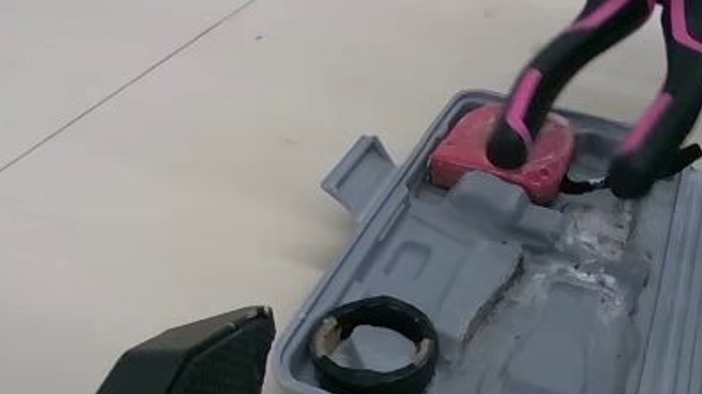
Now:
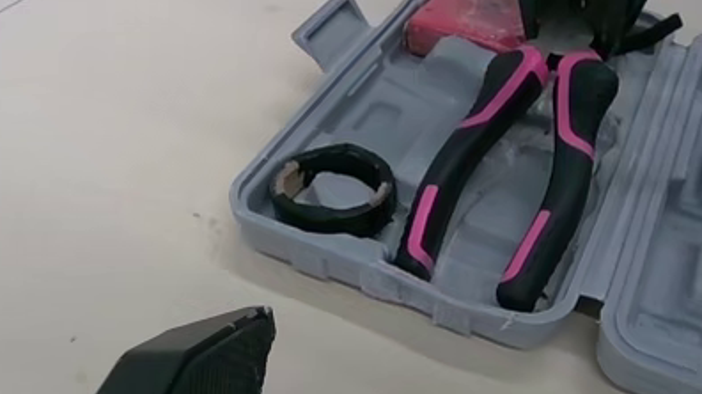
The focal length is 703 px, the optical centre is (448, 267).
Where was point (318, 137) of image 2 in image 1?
[352, 287]
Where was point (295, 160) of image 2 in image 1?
[332, 316]
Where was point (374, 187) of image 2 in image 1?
[416, 341]
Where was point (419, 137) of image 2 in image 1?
[454, 283]
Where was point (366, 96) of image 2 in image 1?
[394, 237]
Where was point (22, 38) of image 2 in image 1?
[44, 184]
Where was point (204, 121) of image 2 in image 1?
[233, 269]
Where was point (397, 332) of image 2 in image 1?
out of view
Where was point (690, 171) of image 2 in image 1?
out of view
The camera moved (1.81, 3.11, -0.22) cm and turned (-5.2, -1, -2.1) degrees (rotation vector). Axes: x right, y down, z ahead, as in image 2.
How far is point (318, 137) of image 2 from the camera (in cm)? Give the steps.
In image 1: (352, 287)
Lens distortion: small
With the camera's turn undone = (352, 287) rotated by (5.2, 1, 2.1) degrees = (365, 220)
Parallax in y = 220 − 137 = 83 px
Pixels from centre = 220 − 267 = -47 px
Depth = (focal length × move down − pixels from centre × move ahead) / parallax = (703 × 3.11 − (-47) × (-0.22)) / 83 = (2186.33 − 10.34) / 83 = 2175.99 / 83 = 26.2 cm
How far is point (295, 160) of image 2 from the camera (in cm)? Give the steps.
In image 1: (332, 316)
Lens distortion: small
With the camera's turn undone = (332, 316) rotated by (5.2, 1, 2.1) degrees = (344, 248)
Parallax in y = 248 − 160 = 88 px
Pixels from centre = 248 − 267 = -19 px
Depth = (focal length × move down − pixels from centre × move ahead) / parallax = (703 × 3.11 − (-19) × (-0.22)) / 88 = (2186.33 − 4.18) / 88 = 2182.15 / 88 = 24.8 cm
